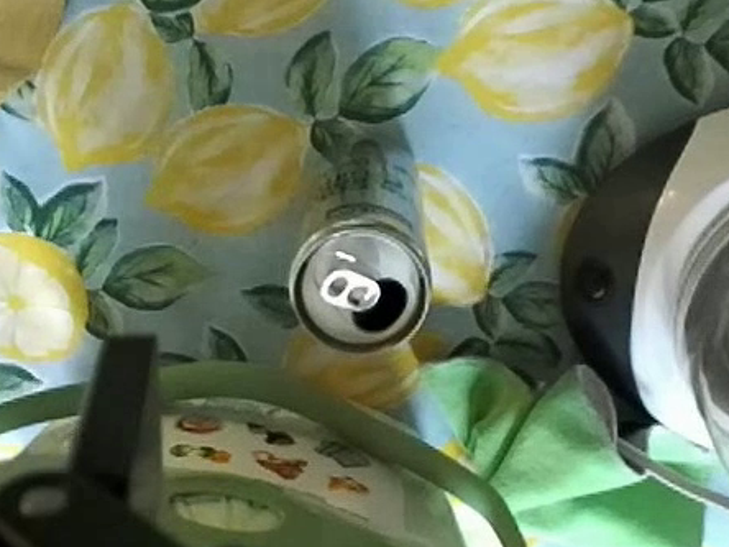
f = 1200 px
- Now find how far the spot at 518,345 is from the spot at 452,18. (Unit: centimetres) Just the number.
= 17.2
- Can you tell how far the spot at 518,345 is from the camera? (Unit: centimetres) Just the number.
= 63.3
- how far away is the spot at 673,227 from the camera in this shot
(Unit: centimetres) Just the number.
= 56.8
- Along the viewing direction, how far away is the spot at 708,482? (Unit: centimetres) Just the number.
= 61.9
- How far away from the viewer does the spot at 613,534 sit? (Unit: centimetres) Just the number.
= 64.0
